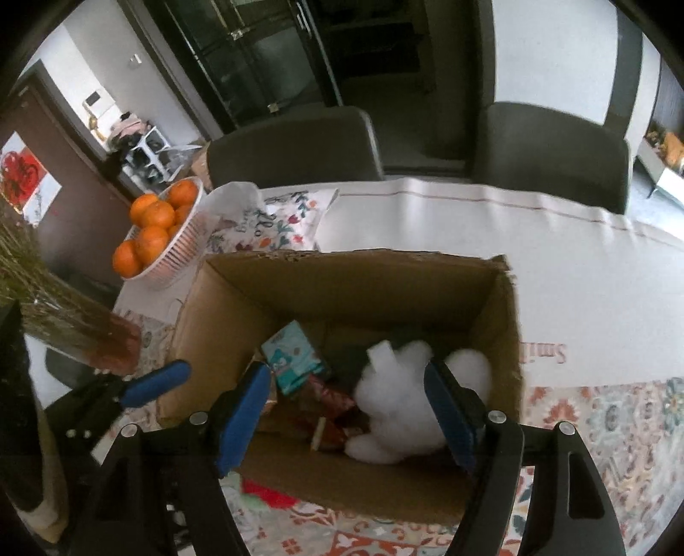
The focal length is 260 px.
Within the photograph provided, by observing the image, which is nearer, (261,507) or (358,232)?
(261,507)

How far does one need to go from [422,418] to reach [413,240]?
0.238 metres

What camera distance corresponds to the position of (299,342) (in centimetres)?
26.5

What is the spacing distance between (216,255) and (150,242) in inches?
10.46

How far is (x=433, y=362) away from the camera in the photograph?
108 millimetres

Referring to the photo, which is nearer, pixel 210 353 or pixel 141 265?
pixel 210 353

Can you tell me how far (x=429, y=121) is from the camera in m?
1.157

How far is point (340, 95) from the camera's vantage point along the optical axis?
1045mm

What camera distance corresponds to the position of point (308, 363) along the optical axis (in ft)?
0.828

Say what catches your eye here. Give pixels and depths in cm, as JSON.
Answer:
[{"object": "white plush toy", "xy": [402, 406], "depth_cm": 17.4}, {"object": "open cardboard box", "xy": [342, 282], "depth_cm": 19.5}, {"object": "floral pouch", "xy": [274, 223], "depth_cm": 33.0}, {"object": "teal packet", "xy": [291, 359], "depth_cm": 25.9}]

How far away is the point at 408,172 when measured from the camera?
1.379 m

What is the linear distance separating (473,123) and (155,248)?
4.798 ft

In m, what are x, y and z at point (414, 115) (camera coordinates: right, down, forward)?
(0.391, -1.030, 1.224)

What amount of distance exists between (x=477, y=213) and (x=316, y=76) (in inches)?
45.04

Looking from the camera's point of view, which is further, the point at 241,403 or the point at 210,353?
the point at 210,353

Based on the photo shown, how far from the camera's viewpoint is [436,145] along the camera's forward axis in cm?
128.6

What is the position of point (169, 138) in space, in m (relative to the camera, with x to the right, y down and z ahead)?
(-1.153, -1.019, 1.203)

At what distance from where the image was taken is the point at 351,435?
21.5 centimetres
